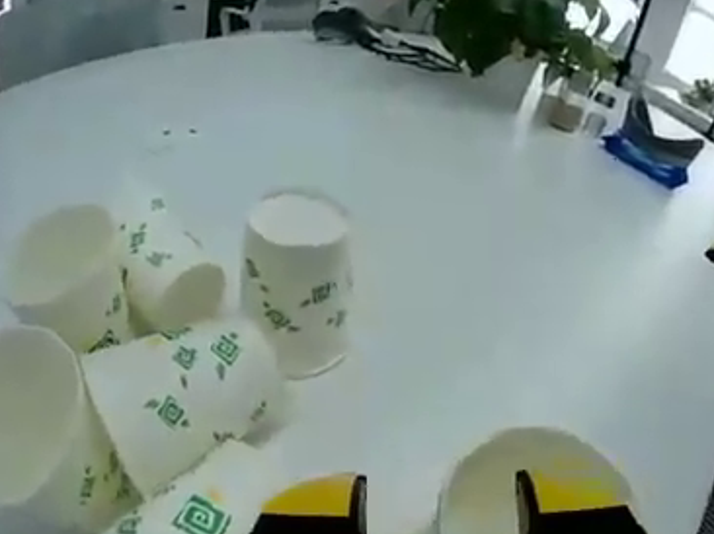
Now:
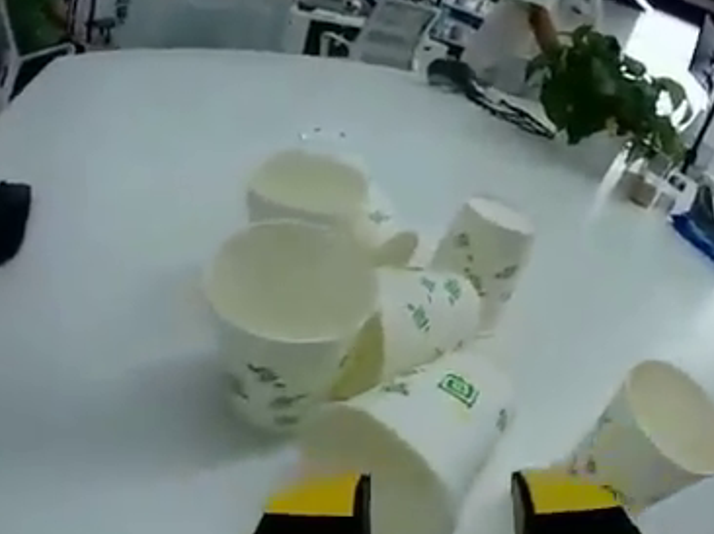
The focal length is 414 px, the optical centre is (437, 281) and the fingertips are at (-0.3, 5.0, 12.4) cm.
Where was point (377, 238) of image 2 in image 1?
[157, 286]
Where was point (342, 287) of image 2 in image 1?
[48, 411]
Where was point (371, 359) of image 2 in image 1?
[117, 479]
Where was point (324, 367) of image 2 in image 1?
[64, 505]
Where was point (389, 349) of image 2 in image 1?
[129, 467]
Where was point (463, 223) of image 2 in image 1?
[249, 245]
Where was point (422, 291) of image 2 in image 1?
[173, 372]
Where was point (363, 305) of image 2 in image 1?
[59, 434]
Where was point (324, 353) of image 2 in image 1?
[53, 496]
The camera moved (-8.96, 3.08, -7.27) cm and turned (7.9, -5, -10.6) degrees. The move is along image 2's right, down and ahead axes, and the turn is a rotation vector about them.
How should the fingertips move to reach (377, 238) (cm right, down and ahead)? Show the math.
Match in image 1: (157, 286)
Lens distortion: too large to triangulate
Estimated depth ~ 26.3 cm
Right of the camera = (x - centre x) * depth / focal length = (377 - 437) * 26.3 / 414 = -3.8 cm
Down from the camera = (y - centre y) * depth / focal length = (238 - 281) * 26.3 / 414 = -2.7 cm
From the fingertips = (right, down, depth) - fingertips = (-3.8, -2.7, 26.3) - (-0.3, 5.0, 12.4) = (-3.5, -7.7, 13.9) cm
Between the fingers? no
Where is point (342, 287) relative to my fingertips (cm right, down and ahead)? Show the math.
Match in image 1: (48, 411)
Lens distortion: too large to triangulate
Estimated depth ~ 17.8 cm
Right of the camera = (x - centre x) * depth / focal length = (342 - 437) * 17.8 / 414 = -4.1 cm
Down from the camera = (y - centre y) * depth / focal length = (287 - 281) * 17.8 / 414 = 0.3 cm
From the fingertips = (right, down, depth) - fingertips = (-4.1, 0.3, 17.8) - (-0.3, 5.0, 12.4) = (-3.8, -4.7, 5.4) cm
Between the fingers? no
